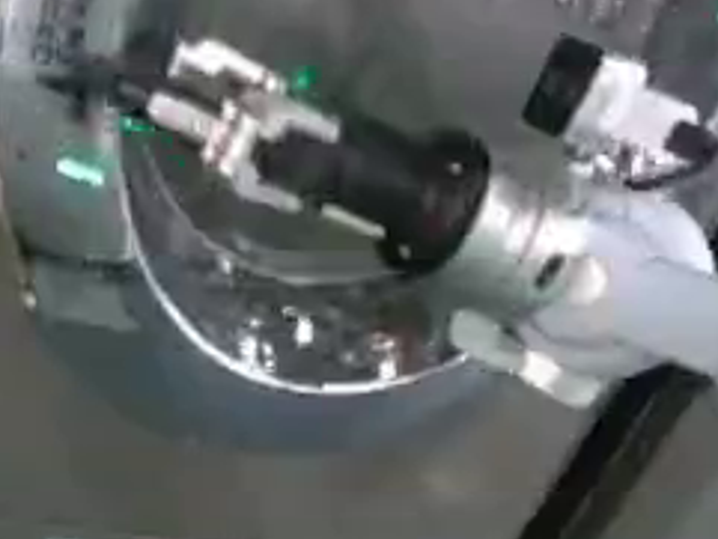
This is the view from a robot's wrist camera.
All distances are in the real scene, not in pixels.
Point column 597, row 4 and point column 591, row 474 sit about four hundred sixteen millimetres from each other.
Of point column 549, row 248 and point column 555, row 489, the more remote from the camera is point column 555, row 489.
The straight-line distance between point column 549, row 248 and point column 430, row 192 is sixty-two millimetres.
Taking depth into account, point column 555, row 489 and point column 314, row 162 are six hundred twelve millimetres apart.
Weighing point column 314, row 162 against point column 591, row 474 for camera distance, the nearer is point column 314, row 162.
Relative to the camera, point column 430, row 192 sits at a depth of four hundred thirty-eight millimetres.
